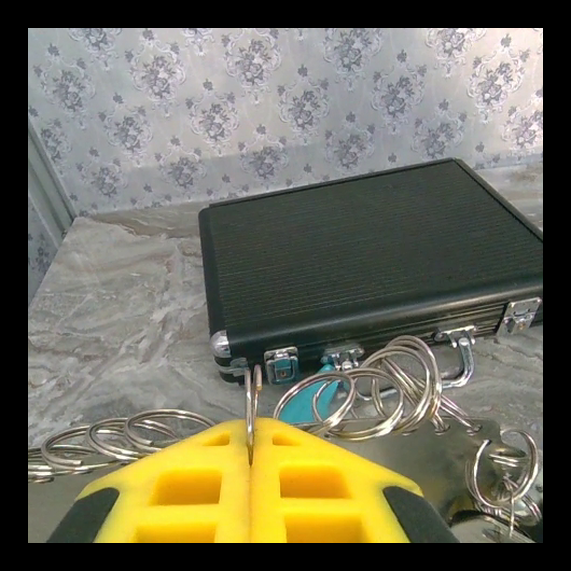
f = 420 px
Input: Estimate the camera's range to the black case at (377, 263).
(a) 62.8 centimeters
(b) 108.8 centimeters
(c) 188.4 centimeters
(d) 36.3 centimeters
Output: d
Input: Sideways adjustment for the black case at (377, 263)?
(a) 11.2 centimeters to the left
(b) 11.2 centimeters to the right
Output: b
